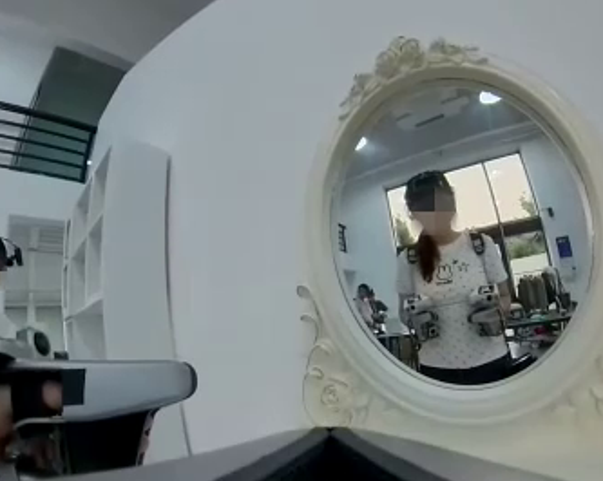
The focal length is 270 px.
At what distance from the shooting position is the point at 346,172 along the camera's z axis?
561 mm

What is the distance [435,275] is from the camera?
43.3 centimetres

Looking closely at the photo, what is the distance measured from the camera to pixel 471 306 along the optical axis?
1.264ft

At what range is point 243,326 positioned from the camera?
71.7cm

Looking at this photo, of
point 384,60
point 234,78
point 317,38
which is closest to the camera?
point 384,60

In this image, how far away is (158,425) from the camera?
795 mm

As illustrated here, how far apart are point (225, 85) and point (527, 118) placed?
38.60 inches

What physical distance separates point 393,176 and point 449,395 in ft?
1.322

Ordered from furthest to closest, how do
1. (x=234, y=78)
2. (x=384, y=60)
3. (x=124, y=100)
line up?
(x=124, y=100), (x=234, y=78), (x=384, y=60)

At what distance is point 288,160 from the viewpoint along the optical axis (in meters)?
0.702

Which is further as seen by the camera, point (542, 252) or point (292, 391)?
point (292, 391)

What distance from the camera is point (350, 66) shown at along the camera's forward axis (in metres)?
0.632

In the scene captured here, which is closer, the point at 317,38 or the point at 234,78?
the point at 317,38

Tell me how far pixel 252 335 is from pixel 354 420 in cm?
35.6

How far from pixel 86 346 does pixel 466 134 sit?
1.766 m

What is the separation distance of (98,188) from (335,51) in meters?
1.104

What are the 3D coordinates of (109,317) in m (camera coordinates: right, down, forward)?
(-0.656, 0.234, 0.814)

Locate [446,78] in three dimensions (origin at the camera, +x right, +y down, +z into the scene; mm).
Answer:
(262, -317, 455)

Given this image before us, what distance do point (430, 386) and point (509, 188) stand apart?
1.165 ft

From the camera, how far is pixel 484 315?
369 millimetres

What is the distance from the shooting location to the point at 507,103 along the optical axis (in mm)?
400

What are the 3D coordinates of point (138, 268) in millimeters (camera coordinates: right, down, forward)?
(-607, 86, 954)

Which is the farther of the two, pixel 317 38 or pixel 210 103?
pixel 210 103
